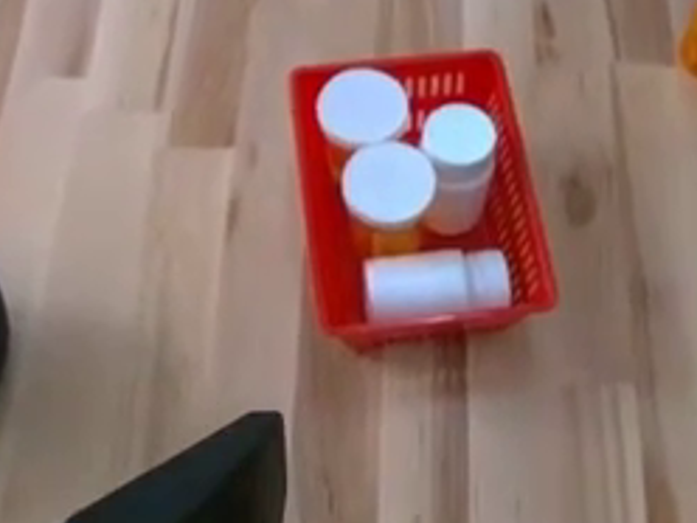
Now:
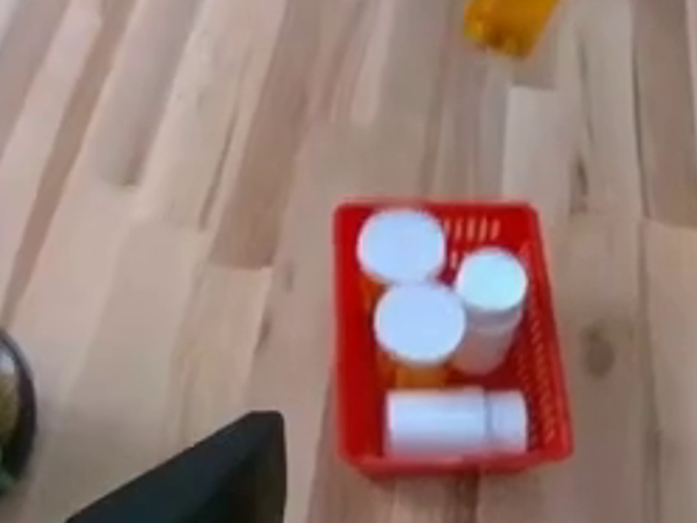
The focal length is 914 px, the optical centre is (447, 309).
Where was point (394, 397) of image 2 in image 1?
[372, 264]
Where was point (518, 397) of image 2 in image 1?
[497, 255]
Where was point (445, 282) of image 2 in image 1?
[411, 142]
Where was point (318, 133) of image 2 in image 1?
[267, 2]
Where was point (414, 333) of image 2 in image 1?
[386, 197]
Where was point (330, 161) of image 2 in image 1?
[282, 29]
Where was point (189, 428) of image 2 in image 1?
[167, 317]
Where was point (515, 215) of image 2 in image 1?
[480, 65]
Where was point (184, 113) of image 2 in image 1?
out of view
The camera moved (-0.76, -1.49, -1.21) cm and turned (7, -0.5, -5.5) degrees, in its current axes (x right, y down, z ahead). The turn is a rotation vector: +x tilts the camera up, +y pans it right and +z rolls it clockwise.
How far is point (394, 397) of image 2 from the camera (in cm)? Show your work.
Same point in image 1: (372, 264)
Lens distortion: small
Without the rotation = (372, 264) rotated by (-7, 0.5, 5.5) degrees = (379, 369)
Parallax in y = 369 - 397 = -28 px
Pixels from centre = 369 - 309 = 60 px
Depth = (focal length * move down - pixels from centre * move ahead) / parallax = (914 * (-1.49) - 60 * (-1.21)) / (-28) = (-1361.86 - (-72.6)) / (-28) = -1289.26 / (-28) = 46.0 cm
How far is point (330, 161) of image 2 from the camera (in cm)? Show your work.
Same point in image 1: (282, 29)
Lens distortion: small
Without the rotation = (282, 29) rotated by (-7, 0.5, 5.5) degrees = (316, 134)
Parallax in y = 134 - 161 = -27 px
Pixels from centre = 134 - 309 = -175 px
Depth = (focal length * move down - pixels from centre * move ahead) / parallax = (914 * (-1.49) - (-175) * (-1.21)) / (-27) = (-1361.86 - 211.75) / (-27) = -1573.61 / (-27) = 58.3 cm
